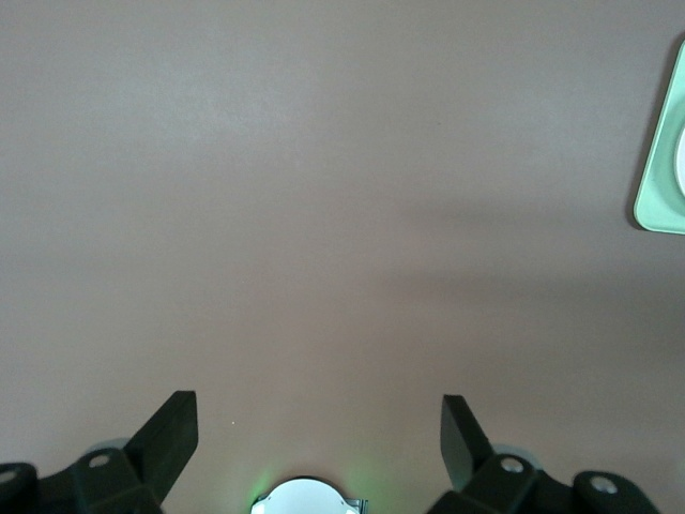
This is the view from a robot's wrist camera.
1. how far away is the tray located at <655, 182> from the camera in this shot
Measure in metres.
0.570 m or so.
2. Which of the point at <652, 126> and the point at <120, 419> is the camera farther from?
It's the point at <120, 419>.
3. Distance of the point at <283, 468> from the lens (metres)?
Roughly 0.700 m from the viewpoint.
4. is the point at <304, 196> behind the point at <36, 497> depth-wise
Yep.
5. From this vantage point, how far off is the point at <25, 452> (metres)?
It's roughly 0.698 m from the lens.
